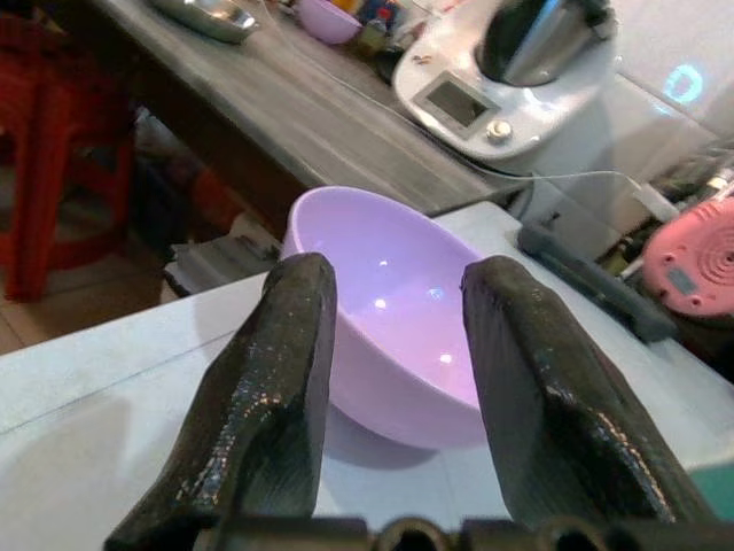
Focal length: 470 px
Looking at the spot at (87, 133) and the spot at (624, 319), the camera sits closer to the spot at (624, 319).
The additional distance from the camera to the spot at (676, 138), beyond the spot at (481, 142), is 0.146 m.
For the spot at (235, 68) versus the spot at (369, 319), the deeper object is the spot at (235, 68).
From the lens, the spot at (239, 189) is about 0.484 m away.
